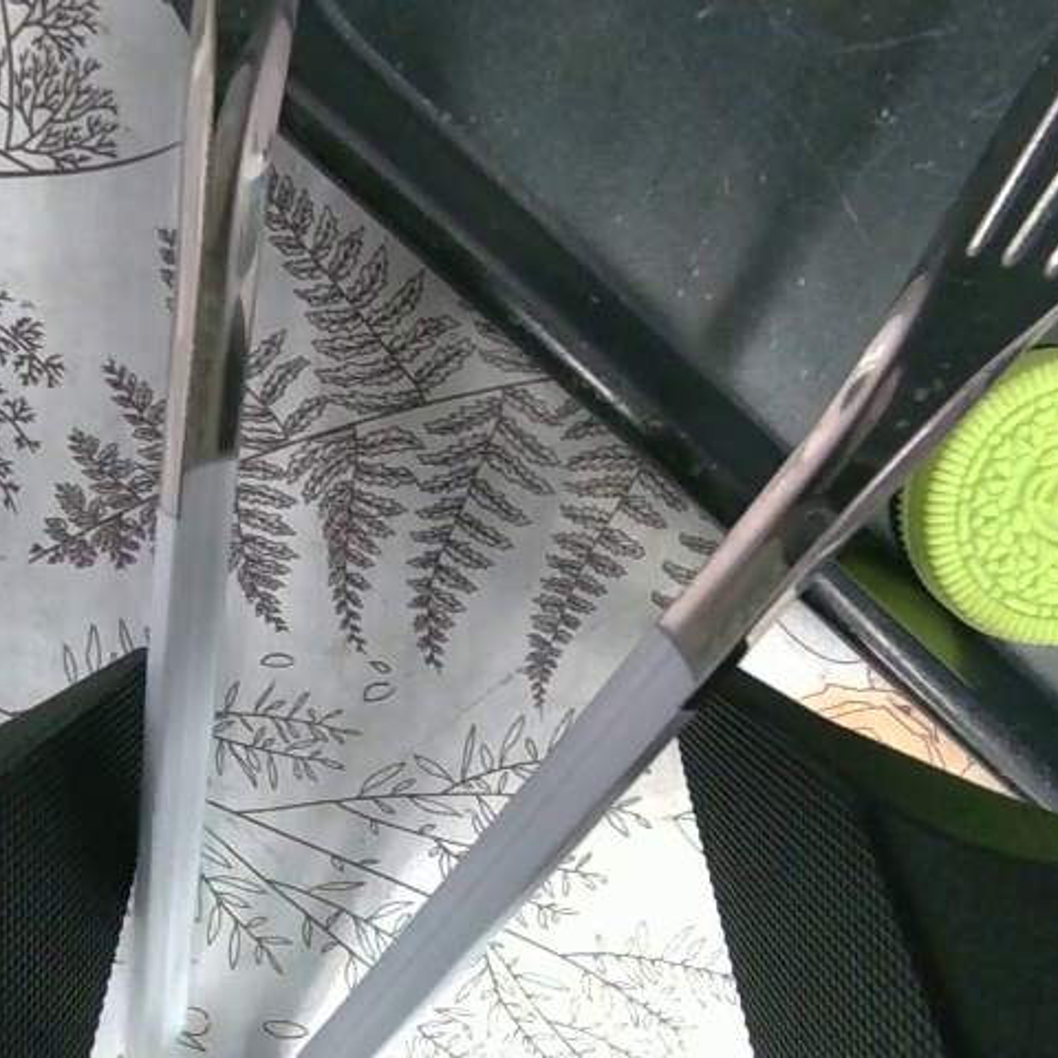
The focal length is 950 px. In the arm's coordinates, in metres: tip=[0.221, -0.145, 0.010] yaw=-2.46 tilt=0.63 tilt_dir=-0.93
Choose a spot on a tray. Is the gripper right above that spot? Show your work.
Tray: at (664, 166)
Where the gripper would land: (424, 652)
Gap right in the image ≈ 0.034 m
Gap up in the image ≈ 0.073 m
Image right, in the arm's axes = (cos(yaw), sin(yaw)) = (cos(-2.46), sin(-2.46)) = (-0.777, -0.630)
Image up, in the arm's axes = (-sin(yaw), cos(yaw)) = (0.630, -0.777)
Move = gap right · image right + gap up · image up = 0.034 · (-0.777, -0.630) + 0.073 · (0.630, -0.777) = (0.020, -0.078) m
New position = tip + move = (0.221, -0.145) + (0.020, -0.078) = (0.241, -0.223) m
Distance to move = √(0.020² + (-0.078)²) = 0.081 m
Lined up (within 0.02 m)? 0.081 ≥ 0.02, so no
